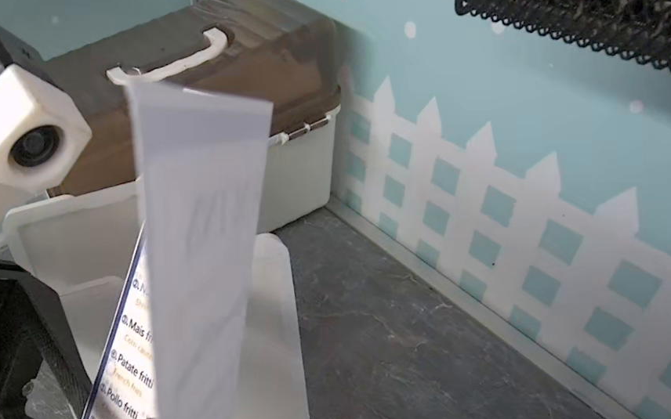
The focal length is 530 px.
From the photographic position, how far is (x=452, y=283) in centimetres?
64.4

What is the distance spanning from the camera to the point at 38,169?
17.1cm

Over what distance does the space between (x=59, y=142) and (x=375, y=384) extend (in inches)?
16.00

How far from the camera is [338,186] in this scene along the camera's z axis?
739 millimetres

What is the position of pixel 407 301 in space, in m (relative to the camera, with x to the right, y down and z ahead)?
(0.070, 0.093, 0.595)

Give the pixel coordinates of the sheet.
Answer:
(198,329)

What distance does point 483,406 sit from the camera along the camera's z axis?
0.505 m

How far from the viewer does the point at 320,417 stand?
484 mm

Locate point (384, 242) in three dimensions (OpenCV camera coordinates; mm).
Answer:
(51, 39, 668)

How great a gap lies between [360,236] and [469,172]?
0.477 feet

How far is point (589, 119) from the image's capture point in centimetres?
47.9

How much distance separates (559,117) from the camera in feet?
1.629

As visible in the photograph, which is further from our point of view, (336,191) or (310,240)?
(336,191)

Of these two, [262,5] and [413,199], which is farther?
[413,199]

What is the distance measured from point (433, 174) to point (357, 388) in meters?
0.226

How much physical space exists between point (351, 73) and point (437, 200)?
163 millimetres

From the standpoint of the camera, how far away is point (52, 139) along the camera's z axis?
0.566 feet
